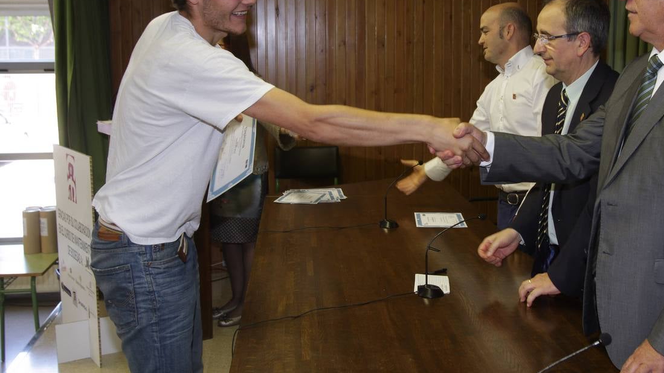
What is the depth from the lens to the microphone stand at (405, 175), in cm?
277.3
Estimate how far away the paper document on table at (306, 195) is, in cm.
343.8
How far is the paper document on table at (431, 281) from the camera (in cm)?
203.1
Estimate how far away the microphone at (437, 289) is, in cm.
191.4
